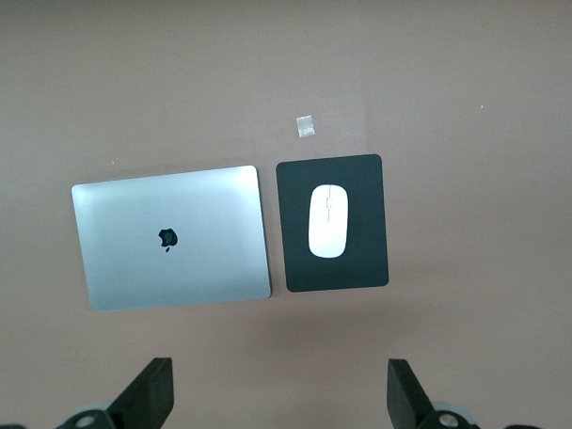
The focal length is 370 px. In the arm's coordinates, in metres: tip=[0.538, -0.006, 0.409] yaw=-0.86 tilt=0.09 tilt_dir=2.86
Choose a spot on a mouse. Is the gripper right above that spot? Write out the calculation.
Mouse: at (328, 220)
Spot straight below the gripper: (316, 234)
Error right in the image ≈ 0.020 m
Error up in the image ≈ 0.021 m
Image right, in the arm's axes = (cos(yaw), sin(yaw)) = (cos(-0.86), sin(-0.86)) = (0.652, -0.758)
Image up, in the arm's axes = (-sin(yaw), cos(yaw)) = (0.758, 0.652)
Move = error right * image right + error up * image up = 0.020 * (0.652, -0.758) + 0.021 * (0.758, 0.652) = (0.029, -0.001) m
Target = tip + move = (0.538, -0.006) + (0.029, -0.001) = (0.567, -0.007) m
Length of the move = sqrt(0.029^2 + (-0.001)^2) = 0.029 m
Lined up (within 0.02 m)? 0.029 >= 0.02, so no
